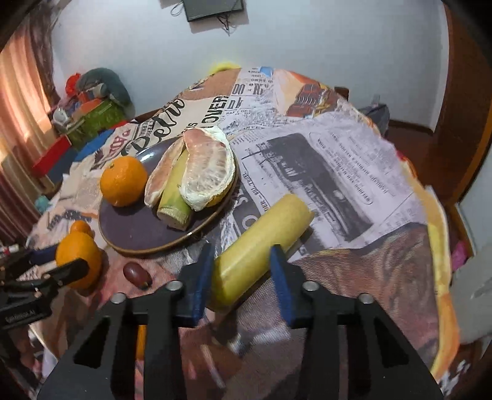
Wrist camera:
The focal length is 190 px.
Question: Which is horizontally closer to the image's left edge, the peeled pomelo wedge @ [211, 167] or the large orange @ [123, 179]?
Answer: The large orange.

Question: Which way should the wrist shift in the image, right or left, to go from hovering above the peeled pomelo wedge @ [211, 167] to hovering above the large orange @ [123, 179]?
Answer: Left.

